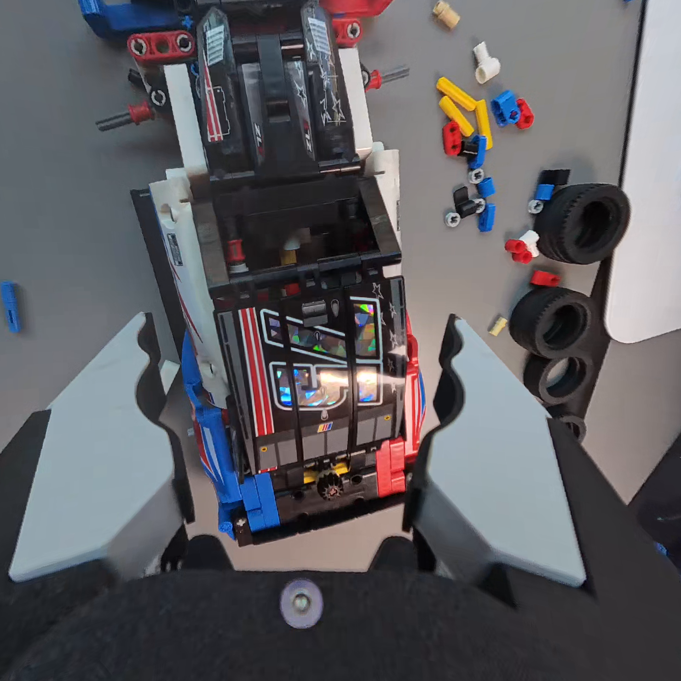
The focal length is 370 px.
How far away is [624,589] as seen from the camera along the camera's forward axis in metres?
0.059

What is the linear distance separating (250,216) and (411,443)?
142 millimetres

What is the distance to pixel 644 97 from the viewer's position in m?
0.222

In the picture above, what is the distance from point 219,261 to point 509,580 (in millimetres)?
116

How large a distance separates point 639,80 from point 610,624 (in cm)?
27.0

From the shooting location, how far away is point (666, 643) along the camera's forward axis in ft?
0.177

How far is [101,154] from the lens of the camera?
0.154 meters

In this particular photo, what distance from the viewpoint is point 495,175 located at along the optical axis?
0.706ft

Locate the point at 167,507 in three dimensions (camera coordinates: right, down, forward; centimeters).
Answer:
(-3.2, 3.1, 6.5)

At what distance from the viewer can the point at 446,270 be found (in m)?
0.227

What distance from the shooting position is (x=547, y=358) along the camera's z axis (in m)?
0.260

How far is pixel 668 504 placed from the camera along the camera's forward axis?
0.347 metres

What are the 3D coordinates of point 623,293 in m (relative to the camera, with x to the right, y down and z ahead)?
(0.187, -0.032, 0.271)

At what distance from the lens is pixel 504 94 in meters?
0.195

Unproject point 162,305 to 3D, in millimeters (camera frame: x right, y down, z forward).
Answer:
(-94, -18, 183)

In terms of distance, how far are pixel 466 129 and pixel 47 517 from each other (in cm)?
22.5

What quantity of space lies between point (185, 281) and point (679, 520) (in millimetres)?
427

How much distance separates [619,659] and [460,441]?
3.7 centimetres
